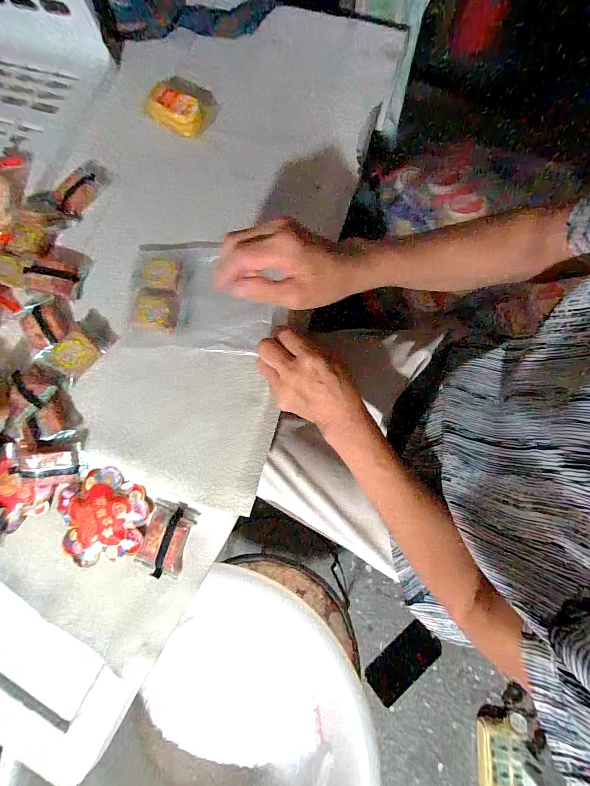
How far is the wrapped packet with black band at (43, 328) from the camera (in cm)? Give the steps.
Opposite edges: (23, 335), (72, 312)
Physical span ≈ 6.1 cm
Span in pixels = √((72 − 23)² + (335 − 312)²) = 54 px
Focal length ≈ 310 px
Distance from the camera = focal length × physical span ÷ span in pixels = 310 × 6.1 ÷ 54 = 35.0 cm
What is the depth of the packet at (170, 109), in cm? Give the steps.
Opposite edges: (147, 95), (204, 126)
Physical span ≈ 8.2 cm
Span in pixels = √((204 − 147)² + (126 − 95)²) = 65 px
Distance from the camera = focal length × physical span ÷ span in pixels = 310 × 8.2 ÷ 65 = 39.1 cm
